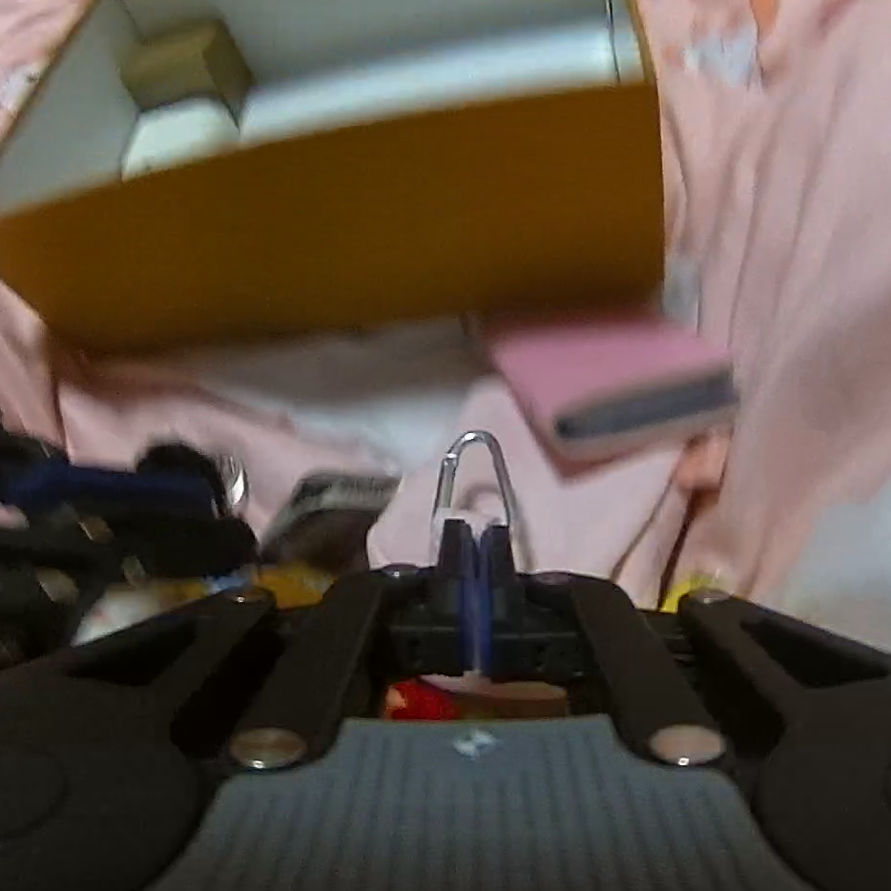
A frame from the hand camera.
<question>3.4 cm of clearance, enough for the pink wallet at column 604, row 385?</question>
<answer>no</answer>
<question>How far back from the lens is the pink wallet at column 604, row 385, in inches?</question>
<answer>9.4 in</answer>
